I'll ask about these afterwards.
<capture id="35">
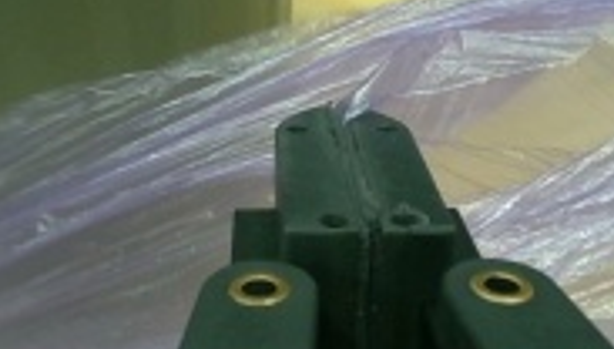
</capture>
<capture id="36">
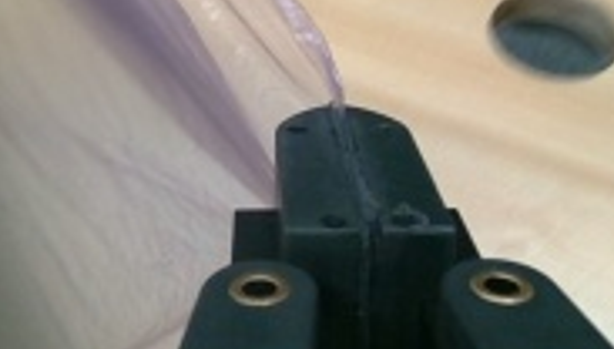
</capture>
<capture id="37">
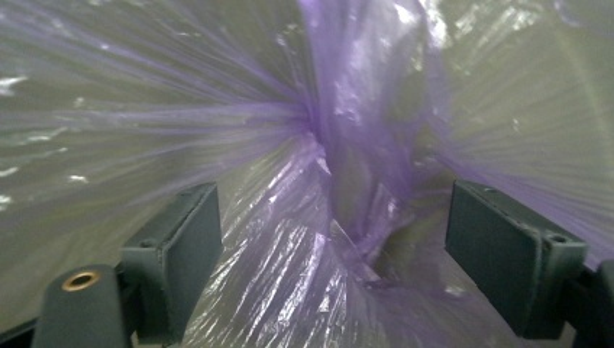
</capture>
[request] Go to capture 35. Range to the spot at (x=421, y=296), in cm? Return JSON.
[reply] {"result_cm": 8.2}
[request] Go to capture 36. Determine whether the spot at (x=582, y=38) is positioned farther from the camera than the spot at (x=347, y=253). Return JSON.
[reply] {"result": true}
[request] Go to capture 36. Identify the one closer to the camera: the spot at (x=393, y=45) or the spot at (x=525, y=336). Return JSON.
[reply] {"result": "spot at (x=525, y=336)"}
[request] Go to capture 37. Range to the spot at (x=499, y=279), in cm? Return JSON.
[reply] {"result_cm": 7.6}
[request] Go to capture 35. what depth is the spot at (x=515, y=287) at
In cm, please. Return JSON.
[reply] {"result_cm": 7.4}
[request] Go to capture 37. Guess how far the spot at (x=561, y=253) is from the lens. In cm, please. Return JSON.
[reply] {"result_cm": 6.3}
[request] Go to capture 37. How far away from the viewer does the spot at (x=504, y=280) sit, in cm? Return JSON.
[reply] {"result_cm": 7.4}
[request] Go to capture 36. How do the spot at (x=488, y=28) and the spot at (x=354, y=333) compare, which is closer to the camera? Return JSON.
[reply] {"result": "spot at (x=354, y=333)"}
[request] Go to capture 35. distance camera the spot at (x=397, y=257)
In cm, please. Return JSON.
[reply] {"result_cm": 8.0}
